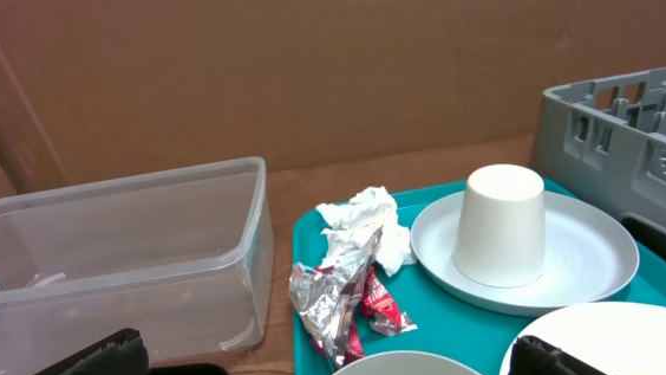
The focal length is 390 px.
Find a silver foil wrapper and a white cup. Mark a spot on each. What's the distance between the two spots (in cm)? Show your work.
Silver foil wrapper: pixel (326, 289), depth ≈ 29.2 cm
White cup: pixel (500, 250), depth ≈ 30.6 cm
Difference in the image plane ≈ 14.2 cm
Depth difference = 30.6 - 29.2 = 1.4 cm
Total distance = sqrt(difference in the image plane^2 + depth difference^2) = sqrt(14.2^2 + 1.4^2) = 14.3 cm
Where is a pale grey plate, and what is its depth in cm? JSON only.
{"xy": [592, 249], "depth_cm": 34.7}
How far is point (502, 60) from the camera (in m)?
0.550
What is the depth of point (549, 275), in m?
0.329
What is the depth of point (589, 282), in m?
0.314
